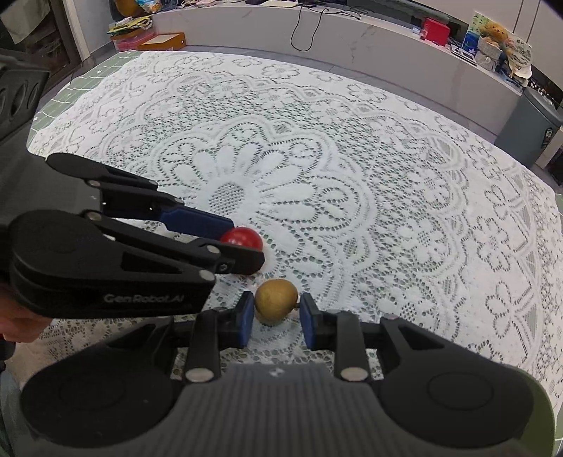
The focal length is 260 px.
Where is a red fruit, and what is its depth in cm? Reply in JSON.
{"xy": [245, 237], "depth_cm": 18.3}
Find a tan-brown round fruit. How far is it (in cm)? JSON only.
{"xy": [276, 295], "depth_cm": 13.8}
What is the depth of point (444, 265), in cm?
19.7
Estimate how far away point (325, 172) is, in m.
0.246
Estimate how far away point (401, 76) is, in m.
1.070
